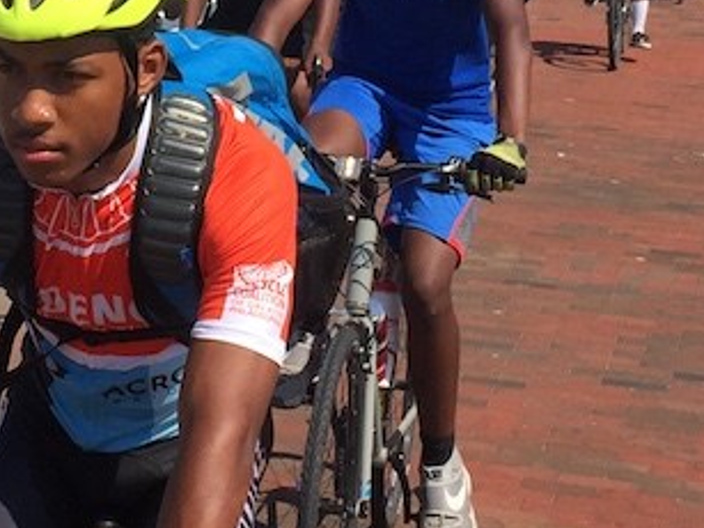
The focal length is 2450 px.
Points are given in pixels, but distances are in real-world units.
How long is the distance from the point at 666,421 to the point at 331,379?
307 centimetres

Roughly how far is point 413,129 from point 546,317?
335cm

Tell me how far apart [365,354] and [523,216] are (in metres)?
6.36

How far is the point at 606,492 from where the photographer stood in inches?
288

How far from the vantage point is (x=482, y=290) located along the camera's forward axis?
1014cm

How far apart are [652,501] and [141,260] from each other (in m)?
4.21

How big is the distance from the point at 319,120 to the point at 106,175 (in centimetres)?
296

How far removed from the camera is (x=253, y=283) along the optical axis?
3.15 m

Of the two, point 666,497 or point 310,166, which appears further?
point 666,497

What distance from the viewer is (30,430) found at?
3594 mm

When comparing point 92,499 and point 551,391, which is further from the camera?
point 551,391

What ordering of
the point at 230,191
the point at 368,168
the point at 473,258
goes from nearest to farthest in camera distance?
the point at 230,191
the point at 368,168
the point at 473,258

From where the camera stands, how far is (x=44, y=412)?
3621 millimetres

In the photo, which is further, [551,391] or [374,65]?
[551,391]

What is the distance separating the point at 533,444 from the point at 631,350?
59.3 inches

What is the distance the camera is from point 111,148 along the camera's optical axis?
10.3 ft

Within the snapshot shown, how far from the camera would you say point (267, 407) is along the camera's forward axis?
3.27 metres

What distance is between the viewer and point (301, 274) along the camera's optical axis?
3490mm

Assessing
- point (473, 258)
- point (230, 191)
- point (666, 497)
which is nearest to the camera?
point (230, 191)

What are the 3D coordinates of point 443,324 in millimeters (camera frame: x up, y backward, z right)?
(-152, -6193, 229)

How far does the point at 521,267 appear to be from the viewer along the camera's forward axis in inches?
420

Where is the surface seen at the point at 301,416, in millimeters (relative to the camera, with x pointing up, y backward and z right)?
(-475, -7646, -157)

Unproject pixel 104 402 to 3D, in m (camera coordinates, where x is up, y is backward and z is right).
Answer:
(-0.20, -3.56, -0.36)
